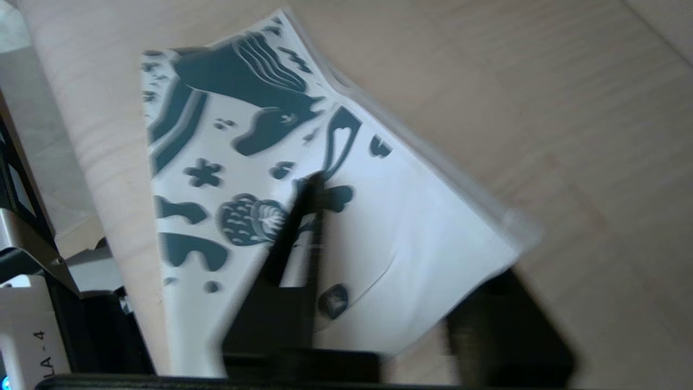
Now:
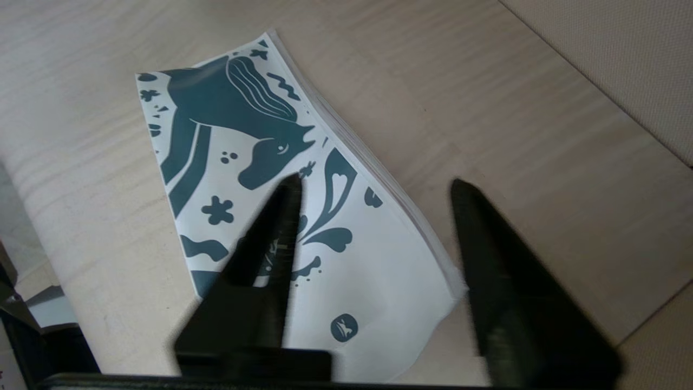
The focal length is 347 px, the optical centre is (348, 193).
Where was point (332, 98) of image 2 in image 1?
[417, 91]
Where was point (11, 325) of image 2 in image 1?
[54, 287]
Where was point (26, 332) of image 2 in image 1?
[67, 295]
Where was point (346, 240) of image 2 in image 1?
moved
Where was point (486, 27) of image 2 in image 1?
[599, 25]
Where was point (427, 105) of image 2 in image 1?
[525, 107]
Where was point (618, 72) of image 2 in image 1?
out of view
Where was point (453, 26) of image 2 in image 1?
[560, 21]
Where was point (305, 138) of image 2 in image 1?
moved
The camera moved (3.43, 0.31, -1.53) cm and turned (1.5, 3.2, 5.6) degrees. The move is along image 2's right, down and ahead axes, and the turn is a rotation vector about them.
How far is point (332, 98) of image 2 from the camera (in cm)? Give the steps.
Same point in image 1: (417, 91)
Lens distortion: small
With the camera's turn undone = (417, 91) rotated by (-1.5, -3.2, -5.6) degrees = (387, 96)
Parallax in x = 387 − 332 = 55 px
Pixels from centre = 387 − 348 = 39 px
Depth = (focal length × move right − pixels from centre × move ahead) / parallax = (347 × 3.43 − 39 × (-1.53)) / 55 = (1190.21 − (-59.67)) / 55 = 1249.88 / 55 = 22.7 cm
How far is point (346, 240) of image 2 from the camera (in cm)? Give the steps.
Same point in image 1: it moved, so can't triangulate
Estimated depth ≈ 19.0 cm
